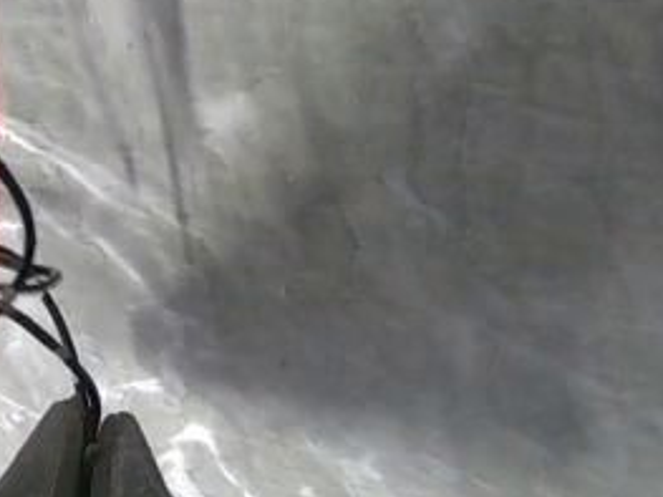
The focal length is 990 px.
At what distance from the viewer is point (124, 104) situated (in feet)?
0.415

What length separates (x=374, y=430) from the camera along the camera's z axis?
146 millimetres

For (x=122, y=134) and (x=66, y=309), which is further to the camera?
(x=66, y=309)

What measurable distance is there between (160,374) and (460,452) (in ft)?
0.160

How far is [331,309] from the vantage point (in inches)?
5.31

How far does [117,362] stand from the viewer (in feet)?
0.527

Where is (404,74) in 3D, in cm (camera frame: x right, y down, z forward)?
(0.7, -1.8, 11.0)

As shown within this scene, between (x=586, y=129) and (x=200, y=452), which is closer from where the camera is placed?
(x=586, y=129)

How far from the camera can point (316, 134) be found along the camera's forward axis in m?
0.118

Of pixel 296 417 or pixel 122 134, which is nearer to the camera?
pixel 122 134

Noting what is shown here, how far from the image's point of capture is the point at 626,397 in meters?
0.125

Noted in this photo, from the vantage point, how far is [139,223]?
0.139 m

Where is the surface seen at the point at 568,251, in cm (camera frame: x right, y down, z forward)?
(2.6, 0.0, 11.6)

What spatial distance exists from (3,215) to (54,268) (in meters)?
0.012

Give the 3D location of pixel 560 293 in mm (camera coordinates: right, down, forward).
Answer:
(26, 5, 120)

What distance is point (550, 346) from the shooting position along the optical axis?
125mm

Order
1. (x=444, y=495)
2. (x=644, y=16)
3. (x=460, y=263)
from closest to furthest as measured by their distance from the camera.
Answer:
(x=644, y=16), (x=460, y=263), (x=444, y=495)

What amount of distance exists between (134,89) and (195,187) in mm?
15

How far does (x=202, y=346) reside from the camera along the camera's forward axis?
0.490ft

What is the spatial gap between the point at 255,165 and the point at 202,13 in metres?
0.020

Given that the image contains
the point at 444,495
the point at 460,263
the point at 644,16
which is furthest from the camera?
the point at 444,495

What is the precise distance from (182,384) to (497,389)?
51 mm
